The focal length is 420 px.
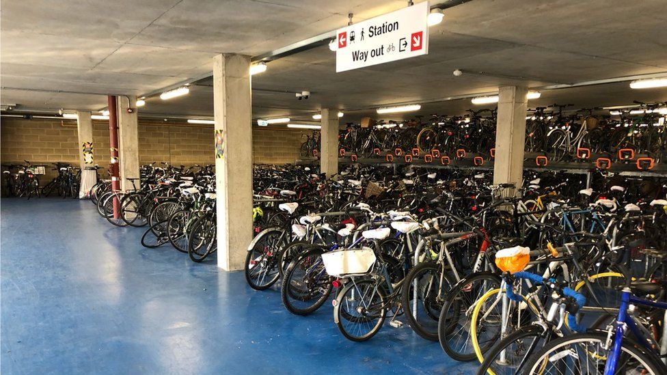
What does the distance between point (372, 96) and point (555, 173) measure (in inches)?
199

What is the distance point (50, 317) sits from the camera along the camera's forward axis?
3.76 meters

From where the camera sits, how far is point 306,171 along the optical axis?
37.0 feet

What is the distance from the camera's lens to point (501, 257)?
93.5 inches

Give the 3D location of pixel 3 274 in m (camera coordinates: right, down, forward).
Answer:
(-3.86, 1.02, 4.95)

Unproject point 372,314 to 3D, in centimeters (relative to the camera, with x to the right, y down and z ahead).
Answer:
(30, 100, 334)

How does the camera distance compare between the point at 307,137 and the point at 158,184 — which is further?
the point at 307,137

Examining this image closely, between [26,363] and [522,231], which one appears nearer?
[26,363]

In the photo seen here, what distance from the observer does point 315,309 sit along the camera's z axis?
396 cm

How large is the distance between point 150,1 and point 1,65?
4.12 meters

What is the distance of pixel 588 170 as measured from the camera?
9.24m

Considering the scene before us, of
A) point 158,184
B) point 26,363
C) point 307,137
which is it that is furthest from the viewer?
point 307,137

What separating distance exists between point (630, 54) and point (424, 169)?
8.05m

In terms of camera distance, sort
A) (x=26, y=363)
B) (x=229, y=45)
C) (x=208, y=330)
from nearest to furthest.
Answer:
(x=26, y=363), (x=208, y=330), (x=229, y=45)

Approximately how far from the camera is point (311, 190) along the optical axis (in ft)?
28.1

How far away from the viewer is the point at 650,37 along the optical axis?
13.4ft

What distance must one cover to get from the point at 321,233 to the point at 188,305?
1581mm

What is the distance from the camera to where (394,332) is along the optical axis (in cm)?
354

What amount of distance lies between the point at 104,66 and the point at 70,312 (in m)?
3.51

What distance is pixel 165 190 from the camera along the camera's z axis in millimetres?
7961

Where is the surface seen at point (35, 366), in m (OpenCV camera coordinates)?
(-2.06, 1.24, 2.92)

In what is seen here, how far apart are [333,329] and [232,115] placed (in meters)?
2.80

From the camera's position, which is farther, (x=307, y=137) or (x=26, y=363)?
(x=307, y=137)
